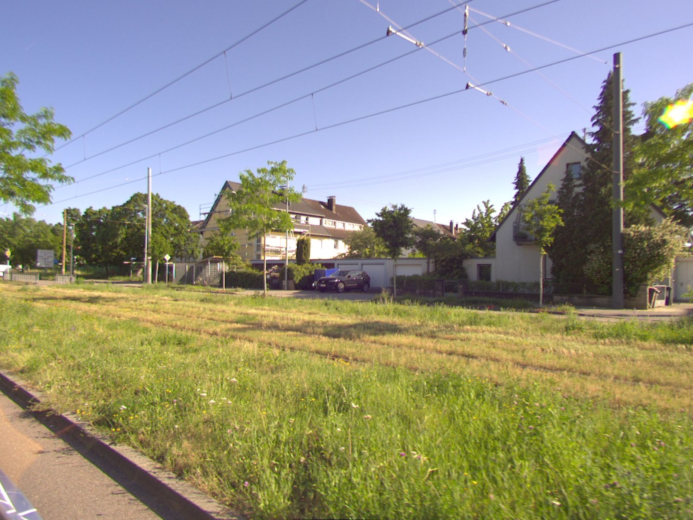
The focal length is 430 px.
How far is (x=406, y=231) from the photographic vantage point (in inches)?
877

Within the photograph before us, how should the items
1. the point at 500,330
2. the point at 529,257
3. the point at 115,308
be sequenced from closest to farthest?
the point at 500,330 → the point at 115,308 → the point at 529,257

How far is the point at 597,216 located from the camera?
20374mm

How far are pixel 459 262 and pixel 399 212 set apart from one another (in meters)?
8.68

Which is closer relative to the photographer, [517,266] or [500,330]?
[500,330]

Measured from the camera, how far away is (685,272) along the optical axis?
25.5 m

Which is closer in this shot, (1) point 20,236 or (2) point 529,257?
(2) point 529,257

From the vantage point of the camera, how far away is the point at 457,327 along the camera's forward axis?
1080 centimetres

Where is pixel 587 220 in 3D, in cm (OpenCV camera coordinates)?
(1185, -189, 2157)

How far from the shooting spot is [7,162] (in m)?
10.5

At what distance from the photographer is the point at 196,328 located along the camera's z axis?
1034 centimetres

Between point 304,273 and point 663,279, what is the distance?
22.3 metres

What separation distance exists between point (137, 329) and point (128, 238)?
60165mm

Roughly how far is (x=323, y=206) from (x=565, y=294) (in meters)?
46.0

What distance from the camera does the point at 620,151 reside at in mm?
19097

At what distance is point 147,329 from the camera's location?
389 inches

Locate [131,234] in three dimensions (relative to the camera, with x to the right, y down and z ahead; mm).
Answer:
(-30921, -3507, 61233)

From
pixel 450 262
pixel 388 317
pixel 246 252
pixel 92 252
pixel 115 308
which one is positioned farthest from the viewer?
pixel 92 252

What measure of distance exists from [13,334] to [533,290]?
833 inches

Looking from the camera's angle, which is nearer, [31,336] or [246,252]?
[31,336]

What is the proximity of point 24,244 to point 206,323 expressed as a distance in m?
73.4

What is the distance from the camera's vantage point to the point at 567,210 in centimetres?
2212

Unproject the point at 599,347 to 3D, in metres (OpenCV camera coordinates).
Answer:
(4.73, 1.59, 8.22)
